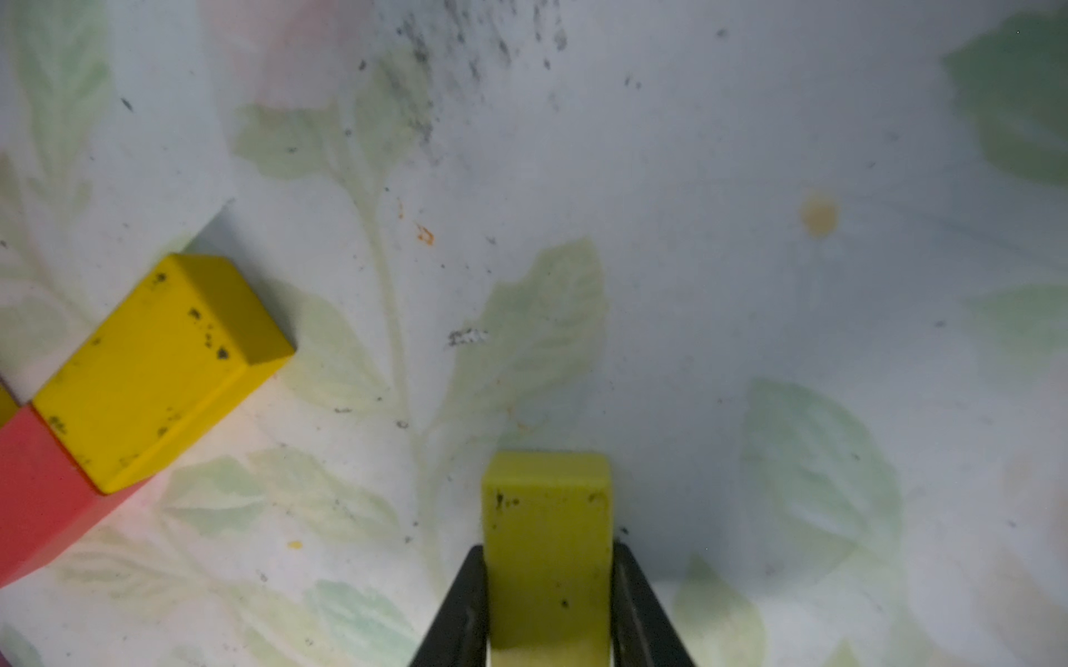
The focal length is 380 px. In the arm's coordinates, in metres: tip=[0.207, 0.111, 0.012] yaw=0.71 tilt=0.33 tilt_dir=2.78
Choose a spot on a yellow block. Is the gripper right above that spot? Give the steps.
Yellow block: pixel (545, 501)
Where the gripper would land: (538, 555)
Gap right in the image ~ 0.003 m
Gap up in the image ~ 0.021 m
Image right, in the arm's axes = (cos(yaw), sin(yaw)) = (cos(0.71), sin(0.71)) = (0.758, 0.652)
Image up, in the arm's axes = (-sin(yaw), cos(yaw)) = (-0.652, 0.758)
Move = gap right * image right + gap up * image up = 0.003 * (0.758, 0.652) + 0.021 * (-0.652, 0.758) = (-0.011, 0.018) m
New position = tip + move = (0.207, 0.111) + (-0.011, 0.018) = (0.196, 0.129) m
Length of the move = sqrt((-0.011)**2 + 0.018**2) = 0.021 m
Lined up (within 0.02 m)? 0.021 >= 0.02, so no
